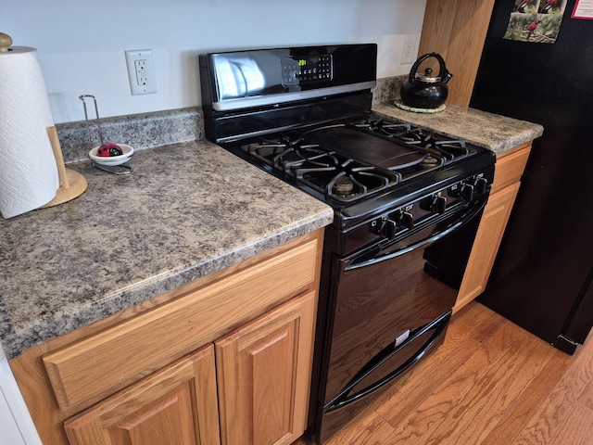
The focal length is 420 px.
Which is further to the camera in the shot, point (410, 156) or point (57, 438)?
point (410, 156)

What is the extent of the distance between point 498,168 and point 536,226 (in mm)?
410

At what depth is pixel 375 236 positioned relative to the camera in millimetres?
1032

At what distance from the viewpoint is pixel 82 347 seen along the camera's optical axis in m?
0.66

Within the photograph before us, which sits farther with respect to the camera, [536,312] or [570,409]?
[536,312]

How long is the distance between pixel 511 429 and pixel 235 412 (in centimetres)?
106

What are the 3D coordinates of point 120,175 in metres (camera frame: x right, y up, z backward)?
(-0.44, 0.12, -1.05)

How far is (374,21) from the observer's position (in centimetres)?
162

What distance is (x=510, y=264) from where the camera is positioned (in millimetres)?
1845

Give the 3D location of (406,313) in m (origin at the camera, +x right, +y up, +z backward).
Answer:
(0.36, -0.30, -1.38)

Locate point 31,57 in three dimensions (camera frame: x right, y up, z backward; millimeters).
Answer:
(-500, 310, -788)

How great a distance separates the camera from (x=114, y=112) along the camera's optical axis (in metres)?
1.15

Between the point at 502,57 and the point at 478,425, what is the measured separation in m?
1.37

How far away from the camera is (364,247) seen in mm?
1029

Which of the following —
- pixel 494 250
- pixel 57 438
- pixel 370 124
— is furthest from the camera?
pixel 494 250

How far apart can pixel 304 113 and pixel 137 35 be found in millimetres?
574

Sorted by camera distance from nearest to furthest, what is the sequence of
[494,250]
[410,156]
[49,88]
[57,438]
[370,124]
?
[57,438]
[49,88]
[410,156]
[370,124]
[494,250]

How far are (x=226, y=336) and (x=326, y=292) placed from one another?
287 mm

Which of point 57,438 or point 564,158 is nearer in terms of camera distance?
point 57,438

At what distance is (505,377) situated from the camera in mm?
1678

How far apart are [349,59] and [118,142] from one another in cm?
85

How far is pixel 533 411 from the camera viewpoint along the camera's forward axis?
1546mm

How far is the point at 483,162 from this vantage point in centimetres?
130
